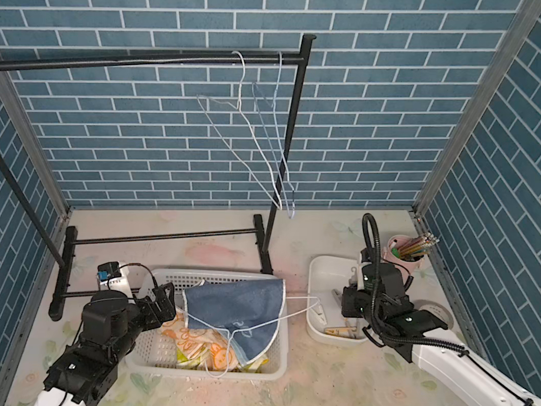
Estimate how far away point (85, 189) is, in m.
1.216
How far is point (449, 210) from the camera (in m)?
1.129
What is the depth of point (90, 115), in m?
1.014
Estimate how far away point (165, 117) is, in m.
1.021
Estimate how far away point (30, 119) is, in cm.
101.8
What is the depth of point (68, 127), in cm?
103.8
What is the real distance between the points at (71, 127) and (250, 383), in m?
0.826
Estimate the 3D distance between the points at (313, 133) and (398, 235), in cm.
36.6
